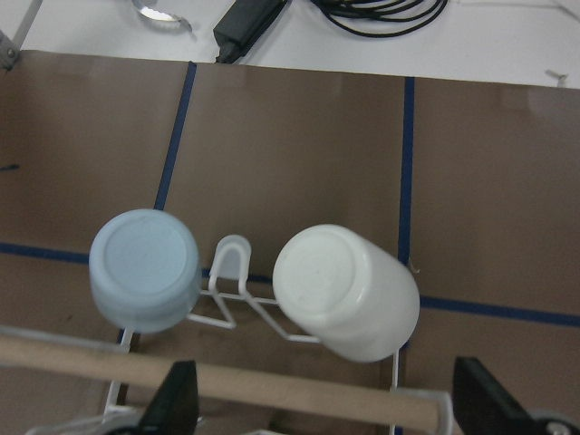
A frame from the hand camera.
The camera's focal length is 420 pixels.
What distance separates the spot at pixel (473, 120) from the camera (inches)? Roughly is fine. Depth: 17 in.
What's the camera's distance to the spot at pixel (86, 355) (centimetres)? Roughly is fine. Around 20 cm.
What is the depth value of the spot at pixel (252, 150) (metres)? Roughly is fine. Roughly 0.43 m.
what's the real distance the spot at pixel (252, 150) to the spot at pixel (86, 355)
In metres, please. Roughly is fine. Looks like 0.27 m.
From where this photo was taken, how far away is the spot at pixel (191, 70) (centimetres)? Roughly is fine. Around 47 cm.
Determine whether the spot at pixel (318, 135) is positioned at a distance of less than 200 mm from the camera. Nope
